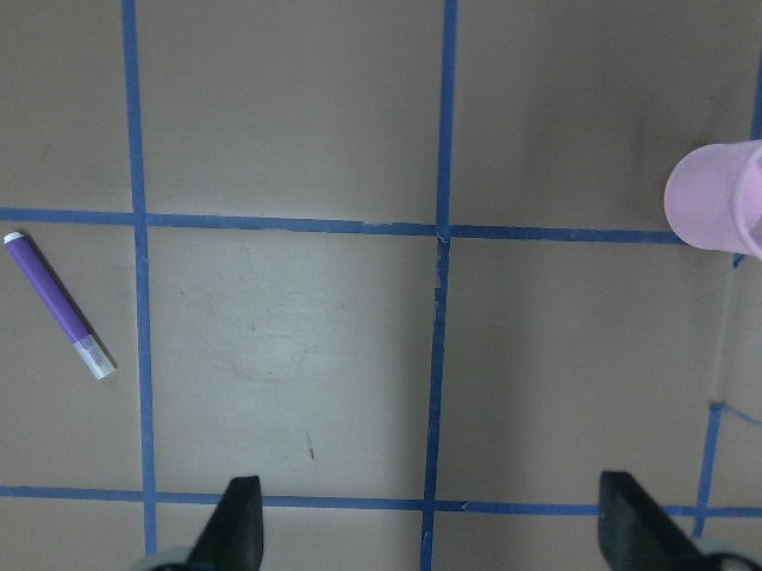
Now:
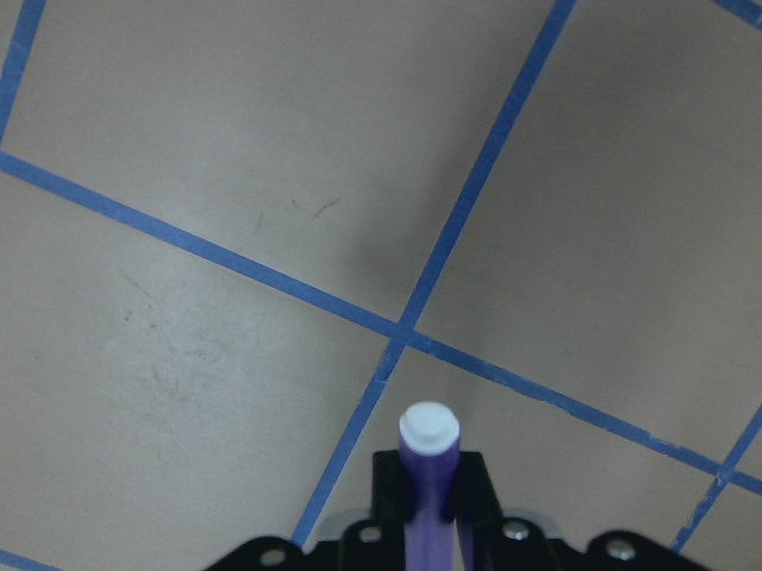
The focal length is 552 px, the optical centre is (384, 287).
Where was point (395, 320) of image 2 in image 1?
[130, 210]
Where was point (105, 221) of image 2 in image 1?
out of view
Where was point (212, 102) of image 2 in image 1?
out of view
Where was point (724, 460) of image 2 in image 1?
[437, 220]
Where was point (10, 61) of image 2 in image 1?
out of view
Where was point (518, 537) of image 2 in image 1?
on the gripper
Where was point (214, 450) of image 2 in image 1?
[56, 355]
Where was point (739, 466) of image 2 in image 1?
[452, 220]
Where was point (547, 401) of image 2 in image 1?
[269, 227]
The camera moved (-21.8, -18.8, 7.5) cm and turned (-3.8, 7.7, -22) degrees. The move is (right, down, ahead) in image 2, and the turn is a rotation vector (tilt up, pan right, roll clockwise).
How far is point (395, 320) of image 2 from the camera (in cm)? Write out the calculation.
In image 1: (130, 210)
Lens distortion: small
With the camera's turn undone = (130, 210) rotated by (3.8, -7.7, 22) degrees = (90, 53)
Parallax in x = 90 − 395 = -305 px
Pixels from centre = 90 − 384 = -294 px
Depth = (focal length × move right − pixels from centre × move ahead) ÷ parallax = (552 × (-21.8) − (-294) × 7.5) ÷ (-305) = (-12033.6 − (-2205)) ÷ (-305) = -9828.6 ÷ (-305) = 32.2 cm
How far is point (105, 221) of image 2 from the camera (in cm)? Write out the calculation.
In image 1: out of view, so can't triangulate
Depth by eye ≈ 29.9 cm
